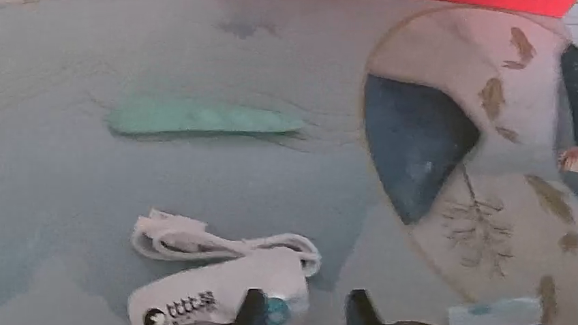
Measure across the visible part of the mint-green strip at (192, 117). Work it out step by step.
Actual size ≈ 9.1 cm
Opposite edges: (108, 117), (293, 117)
Size in the image = 293 - 108 = 185 px
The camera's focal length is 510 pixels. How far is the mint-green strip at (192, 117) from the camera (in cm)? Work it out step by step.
Distance = focal length * actual size / size in the image = 510 * 9.1 / 185 = 25.1 cm
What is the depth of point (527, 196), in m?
0.260
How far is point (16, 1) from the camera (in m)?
0.261
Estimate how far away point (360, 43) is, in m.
0.293
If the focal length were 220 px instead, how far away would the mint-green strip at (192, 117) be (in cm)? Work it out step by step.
Distance = focal length * actual size / size in the image = 220 * 9.1 / 185 = 10.8 cm
